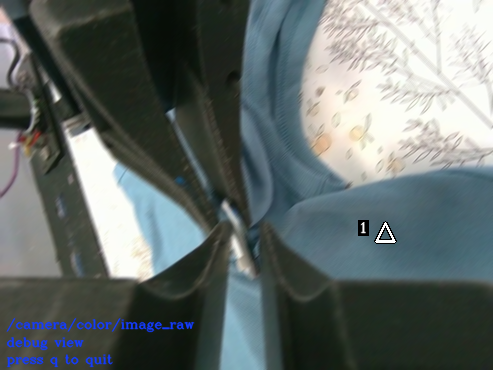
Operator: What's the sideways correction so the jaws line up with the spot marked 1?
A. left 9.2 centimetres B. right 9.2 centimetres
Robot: B.
